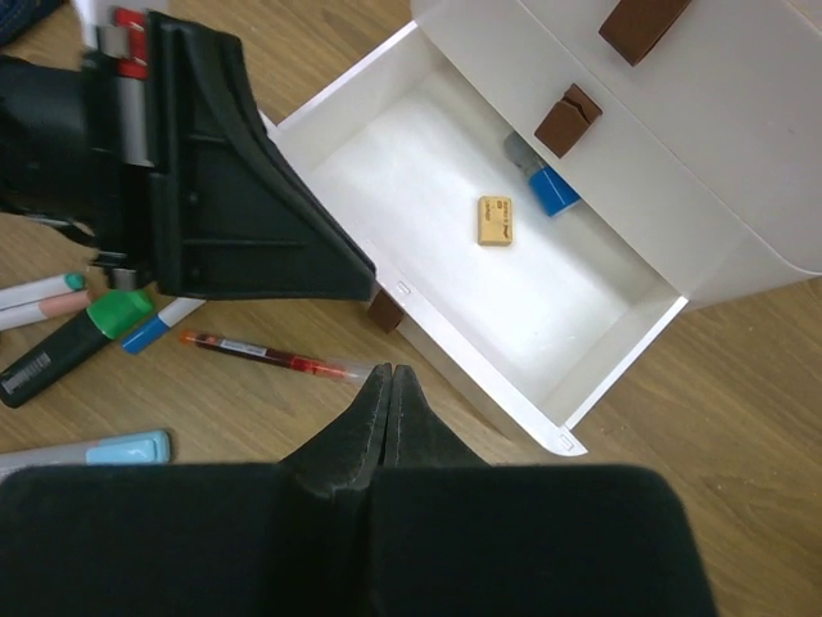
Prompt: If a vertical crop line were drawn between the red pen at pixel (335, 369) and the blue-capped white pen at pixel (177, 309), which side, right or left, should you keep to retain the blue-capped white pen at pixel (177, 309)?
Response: left

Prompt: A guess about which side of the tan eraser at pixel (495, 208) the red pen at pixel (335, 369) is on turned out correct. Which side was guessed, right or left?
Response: left

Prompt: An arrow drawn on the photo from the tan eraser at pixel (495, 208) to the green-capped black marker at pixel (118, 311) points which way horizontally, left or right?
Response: left

